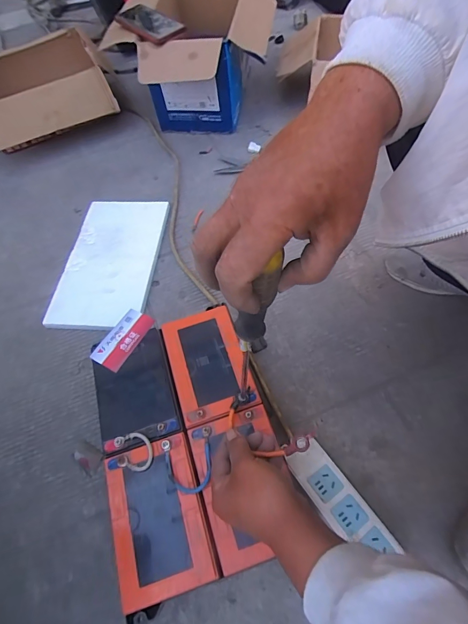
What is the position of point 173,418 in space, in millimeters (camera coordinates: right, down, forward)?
(-78, 136, 440)

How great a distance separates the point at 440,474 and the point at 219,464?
1.066ft

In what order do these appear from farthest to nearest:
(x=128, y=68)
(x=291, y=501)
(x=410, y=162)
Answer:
(x=128, y=68), (x=291, y=501), (x=410, y=162)

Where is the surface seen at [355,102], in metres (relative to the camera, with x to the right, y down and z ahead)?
(0.070, -0.121, 0.199)

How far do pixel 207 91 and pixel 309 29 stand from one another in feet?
1.079

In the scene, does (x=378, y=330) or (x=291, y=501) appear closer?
(x=291, y=501)

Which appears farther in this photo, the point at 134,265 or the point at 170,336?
the point at 134,265

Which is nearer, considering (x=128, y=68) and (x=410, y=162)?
(x=410, y=162)

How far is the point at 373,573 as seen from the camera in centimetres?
22.5

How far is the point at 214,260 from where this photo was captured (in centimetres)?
22.5

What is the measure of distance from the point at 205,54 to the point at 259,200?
0.712 meters

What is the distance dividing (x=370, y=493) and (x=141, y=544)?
11.98 inches

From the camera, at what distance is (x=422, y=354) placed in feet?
1.877

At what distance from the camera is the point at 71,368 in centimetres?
59.9

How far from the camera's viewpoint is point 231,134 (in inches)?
35.30

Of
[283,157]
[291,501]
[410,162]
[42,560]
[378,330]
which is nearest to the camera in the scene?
[283,157]

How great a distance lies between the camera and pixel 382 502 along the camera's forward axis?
1.527ft

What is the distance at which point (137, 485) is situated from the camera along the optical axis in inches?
15.94

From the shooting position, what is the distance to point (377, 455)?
500 mm

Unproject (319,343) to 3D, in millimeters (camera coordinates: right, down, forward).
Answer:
(146, 53, 585)

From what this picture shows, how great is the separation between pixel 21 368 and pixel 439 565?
2.260ft

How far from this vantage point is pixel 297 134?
20.5 centimetres

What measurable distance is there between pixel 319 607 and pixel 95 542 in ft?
1.156
